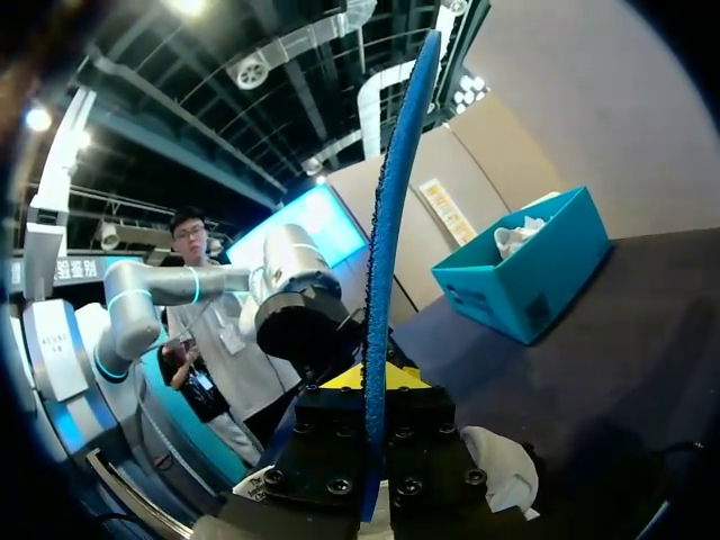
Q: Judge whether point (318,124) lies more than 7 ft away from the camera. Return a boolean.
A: true
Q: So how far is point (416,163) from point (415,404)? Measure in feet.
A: 7.9 ft
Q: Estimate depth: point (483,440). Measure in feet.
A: 0.3 ft
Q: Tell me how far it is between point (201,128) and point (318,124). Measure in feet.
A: 8.8 ft
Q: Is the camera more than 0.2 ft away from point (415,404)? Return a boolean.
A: true
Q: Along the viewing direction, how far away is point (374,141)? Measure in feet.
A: 16.9 ft
